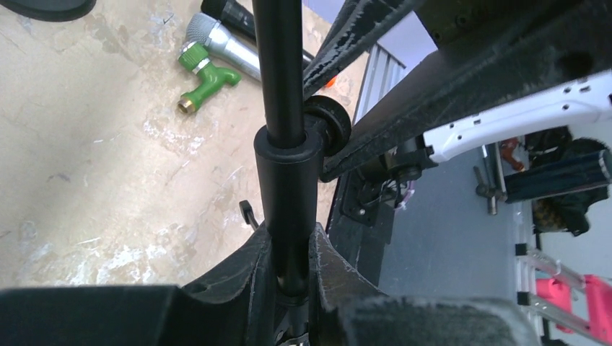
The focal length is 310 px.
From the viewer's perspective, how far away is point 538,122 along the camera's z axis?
1.137 feet

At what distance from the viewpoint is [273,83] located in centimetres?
7.2

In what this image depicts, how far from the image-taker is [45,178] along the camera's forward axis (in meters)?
0.324

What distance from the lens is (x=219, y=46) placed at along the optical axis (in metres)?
0.441

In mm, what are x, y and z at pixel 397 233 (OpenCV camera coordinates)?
(155, 103, 556)

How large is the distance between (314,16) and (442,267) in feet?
1.805

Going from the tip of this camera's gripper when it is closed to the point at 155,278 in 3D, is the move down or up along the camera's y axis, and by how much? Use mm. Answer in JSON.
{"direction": "down", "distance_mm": 93}

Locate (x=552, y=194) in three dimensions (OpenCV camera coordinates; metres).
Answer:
(0.543, 0.042, 0.690)

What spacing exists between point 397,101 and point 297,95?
0.133 feet

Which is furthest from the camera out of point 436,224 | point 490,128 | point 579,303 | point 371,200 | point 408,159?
point 579,303

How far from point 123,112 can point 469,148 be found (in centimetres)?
43.7

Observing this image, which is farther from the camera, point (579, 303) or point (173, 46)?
point (579, 303)

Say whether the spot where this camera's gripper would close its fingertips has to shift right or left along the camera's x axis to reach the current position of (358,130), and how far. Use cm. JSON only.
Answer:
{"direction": "right", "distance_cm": 2.4}

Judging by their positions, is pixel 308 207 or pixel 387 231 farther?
pixel 387 231

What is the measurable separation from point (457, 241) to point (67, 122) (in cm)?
67.5

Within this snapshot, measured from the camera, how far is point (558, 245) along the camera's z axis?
1.358 m

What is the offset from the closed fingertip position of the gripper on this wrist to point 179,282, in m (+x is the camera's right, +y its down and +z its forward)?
(-0.147, 0.102, 0.214)

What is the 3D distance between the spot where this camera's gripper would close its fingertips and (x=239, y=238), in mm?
286

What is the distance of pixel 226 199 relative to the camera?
41.9 centimetres

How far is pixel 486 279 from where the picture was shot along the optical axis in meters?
0.650

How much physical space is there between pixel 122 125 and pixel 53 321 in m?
0.409

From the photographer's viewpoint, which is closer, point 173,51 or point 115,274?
point 115,274

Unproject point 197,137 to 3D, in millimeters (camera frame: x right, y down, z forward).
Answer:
(-155, -52, 422)

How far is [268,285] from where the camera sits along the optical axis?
98 mm

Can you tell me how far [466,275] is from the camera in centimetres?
62.1

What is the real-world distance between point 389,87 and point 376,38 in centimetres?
61.4

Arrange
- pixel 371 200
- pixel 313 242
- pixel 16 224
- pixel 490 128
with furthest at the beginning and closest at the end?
pixel 371 200 → pixel 490 128 → pixel 16 224 → pixel 313 242
